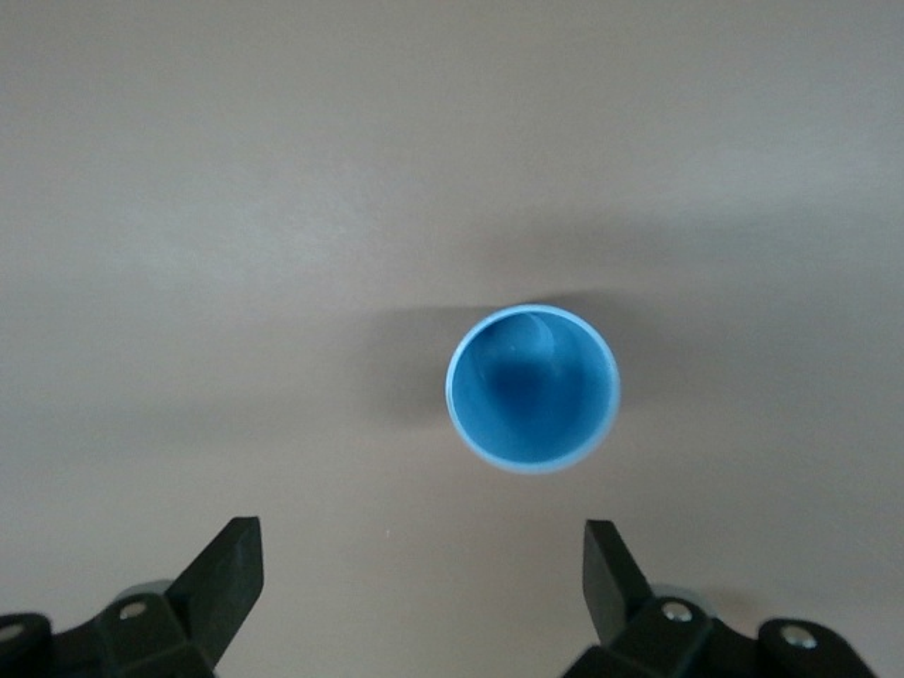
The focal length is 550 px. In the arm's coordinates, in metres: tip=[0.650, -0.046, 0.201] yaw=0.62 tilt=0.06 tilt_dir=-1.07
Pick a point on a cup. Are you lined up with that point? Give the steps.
Cup: at (531, 377)
Where the gripper would land: (443, 392)
Error right in the picture: about 0.058 m
Error up in the picture: about 0.009 m
Picture right, in the arm's axes = (cos(yaw), sin(yaw)) = (cos(0.62), sin(0.62)) = (0.814, 0.581)
Picture up, in the arm's axes = (-sin(yaw), cos(yaw)) = (-0.581, 0.814)
Move = error right * picture right + error up * picture up = 0.058 * (0.814, 0.581) + 0.009 * (-0.581, 0.814) = (0.042, 0.041) m
Target = tip + move = (0.650, -0.046) + (0.042, 0.041) = (0.692, -0.005) m
Length of the move = sqrt(0.042^2 + 0.041^2) = 0.059 m
Lined up (within 0.02 m)? 0.059 >= 0.02, so no
